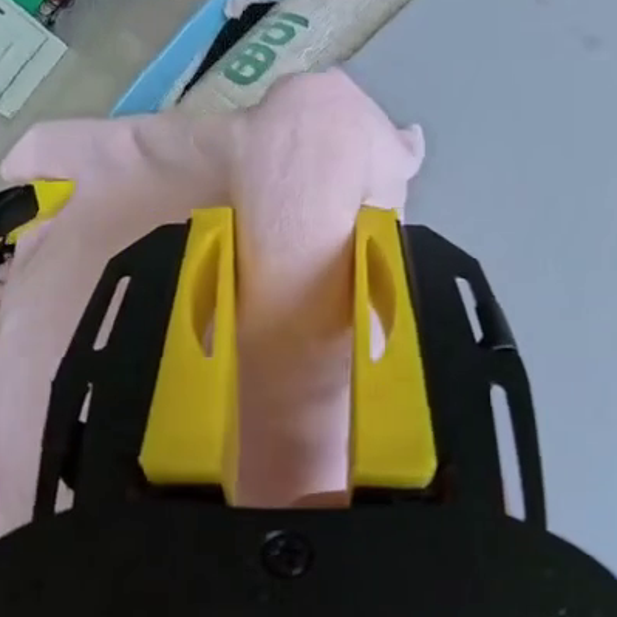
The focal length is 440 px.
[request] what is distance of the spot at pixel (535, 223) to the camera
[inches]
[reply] Looks like 8.8 inches.
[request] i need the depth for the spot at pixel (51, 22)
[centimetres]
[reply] Its depth is about 165.4 centimetres.
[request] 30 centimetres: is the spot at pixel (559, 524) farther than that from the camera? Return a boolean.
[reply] False
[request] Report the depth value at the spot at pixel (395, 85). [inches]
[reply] Roughly 10.8 inches from the viewpoint.
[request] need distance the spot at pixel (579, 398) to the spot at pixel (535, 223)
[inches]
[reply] It's about 3.8 inches.
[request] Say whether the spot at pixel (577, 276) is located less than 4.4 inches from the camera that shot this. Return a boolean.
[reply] False
